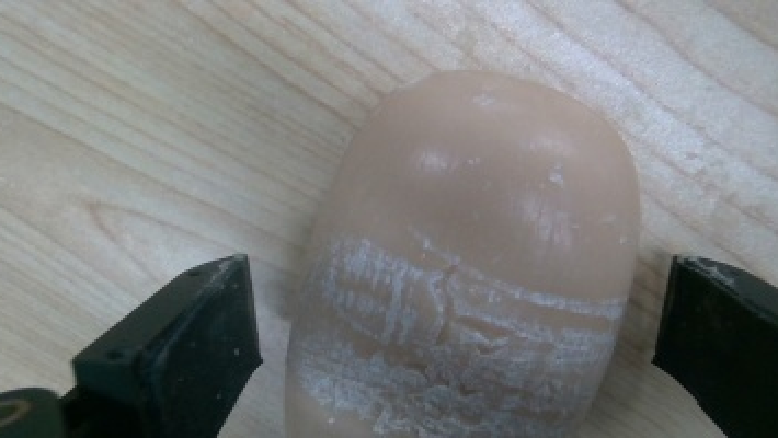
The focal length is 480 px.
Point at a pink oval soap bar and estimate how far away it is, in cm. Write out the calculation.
Position in the image: (472, 257)
Edges: (306, 267), (612, 347)
Size in the image = sqrt((612 - 306)^2 + (347 - 267)^2) = 316 px
Physical size: about 4.9 cm
Distance = focal length * physical size / size in the image = 480 * 4.9 / 316 = 7.4 cm
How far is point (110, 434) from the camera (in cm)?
6.1
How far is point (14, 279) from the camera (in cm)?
11.0
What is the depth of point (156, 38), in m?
0.094
